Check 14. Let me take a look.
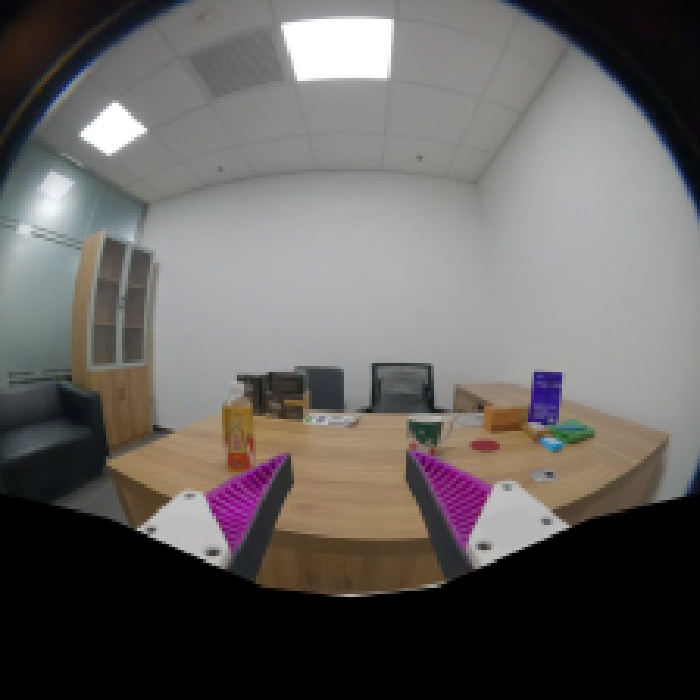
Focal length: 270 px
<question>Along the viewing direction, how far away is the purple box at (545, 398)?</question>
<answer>About 0.75 m.</answer>
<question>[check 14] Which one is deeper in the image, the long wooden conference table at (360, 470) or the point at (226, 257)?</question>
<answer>The point at (226, 257).</answer>
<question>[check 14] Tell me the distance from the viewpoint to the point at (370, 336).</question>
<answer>About 2.10 m.</answer>
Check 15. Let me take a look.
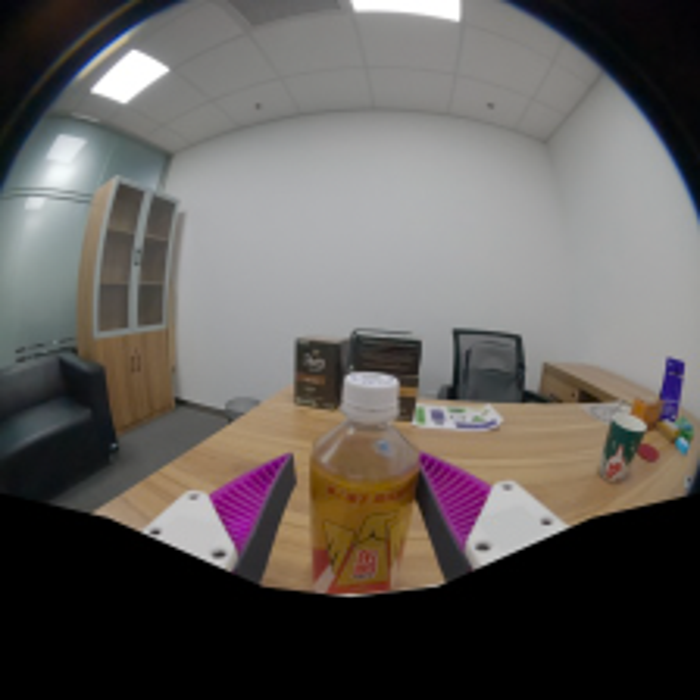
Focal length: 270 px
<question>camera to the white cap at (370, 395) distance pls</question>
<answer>About 0.12 m.</answer>
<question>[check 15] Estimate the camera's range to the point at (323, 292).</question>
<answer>About 1.74 m.</answer>
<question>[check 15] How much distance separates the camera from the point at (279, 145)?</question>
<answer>About 1.63 m.</answer>
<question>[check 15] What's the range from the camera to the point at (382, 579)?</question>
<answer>About 0.12 m.</answer>
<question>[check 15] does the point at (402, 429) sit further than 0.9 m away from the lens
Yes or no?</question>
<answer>No.</answer>
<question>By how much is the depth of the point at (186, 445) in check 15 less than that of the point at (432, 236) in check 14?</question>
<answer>0.55 m.</answer>
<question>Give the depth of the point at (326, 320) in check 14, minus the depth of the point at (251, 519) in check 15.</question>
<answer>2.03 m.</answer>
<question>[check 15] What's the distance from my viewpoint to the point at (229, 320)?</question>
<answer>About 1.88 m.</answer>
